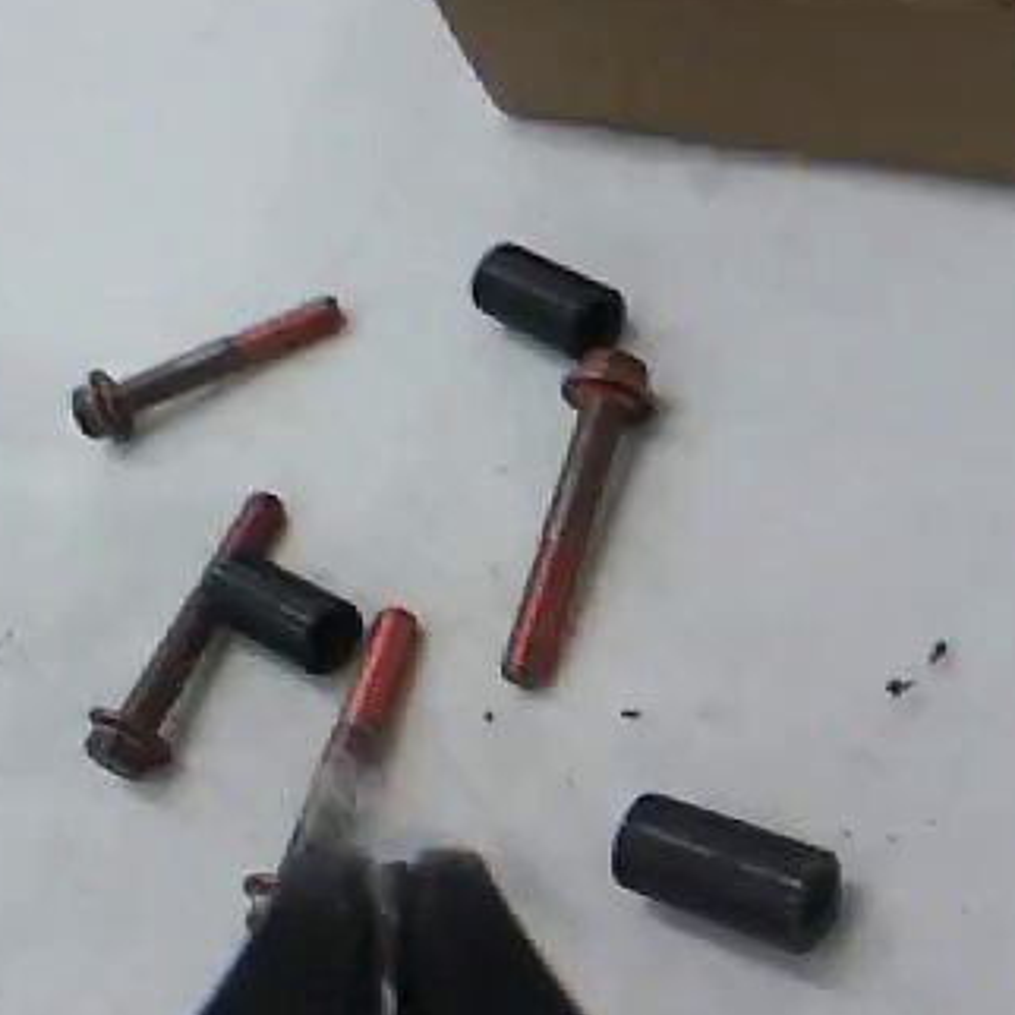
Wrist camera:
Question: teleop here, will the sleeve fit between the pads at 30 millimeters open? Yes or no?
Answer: Yes

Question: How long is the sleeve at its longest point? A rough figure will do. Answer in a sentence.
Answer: I make the sleeve about 38 millimeters.

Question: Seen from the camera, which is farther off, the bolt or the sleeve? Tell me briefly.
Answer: Farther: the bolt

